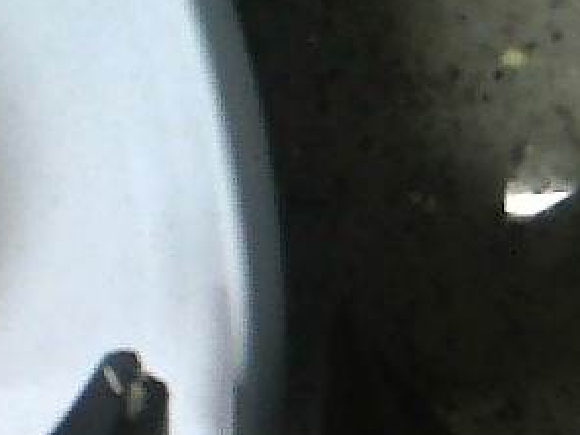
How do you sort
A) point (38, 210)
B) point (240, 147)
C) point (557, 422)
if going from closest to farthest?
point (240, 147), point (557, 422), point (38, 210)

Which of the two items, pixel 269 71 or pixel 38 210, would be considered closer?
pixel 269 71

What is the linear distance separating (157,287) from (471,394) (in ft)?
0.151

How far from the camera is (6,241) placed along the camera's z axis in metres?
0.161

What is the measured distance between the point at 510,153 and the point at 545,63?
0.011 metres

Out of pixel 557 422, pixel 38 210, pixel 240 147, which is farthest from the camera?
pixel 38 210

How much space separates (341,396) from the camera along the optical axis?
10.3cm

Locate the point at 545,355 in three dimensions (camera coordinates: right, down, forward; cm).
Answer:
(2.9, 1.6, 11.5)

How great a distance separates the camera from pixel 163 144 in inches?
5.14

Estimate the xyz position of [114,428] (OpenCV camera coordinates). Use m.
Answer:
(-0.017, 0.020, 0.093)

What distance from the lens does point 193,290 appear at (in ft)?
0.435

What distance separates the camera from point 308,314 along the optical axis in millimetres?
132

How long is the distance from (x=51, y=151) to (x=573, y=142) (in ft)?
0.262

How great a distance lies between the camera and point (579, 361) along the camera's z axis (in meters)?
0.113

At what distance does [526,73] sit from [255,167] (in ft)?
0.113

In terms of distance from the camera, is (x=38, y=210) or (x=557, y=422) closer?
(x=557, y=422)

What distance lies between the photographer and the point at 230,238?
0.096 m

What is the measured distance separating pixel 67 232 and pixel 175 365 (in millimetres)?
30

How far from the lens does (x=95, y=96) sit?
140 millimetres

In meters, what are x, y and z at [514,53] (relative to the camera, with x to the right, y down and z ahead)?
(0.025, -0.019, 0.111)

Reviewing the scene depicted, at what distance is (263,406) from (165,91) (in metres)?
0.047

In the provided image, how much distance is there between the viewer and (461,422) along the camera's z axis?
0.404 ft

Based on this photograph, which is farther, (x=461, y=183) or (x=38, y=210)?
(x=38, y=210)
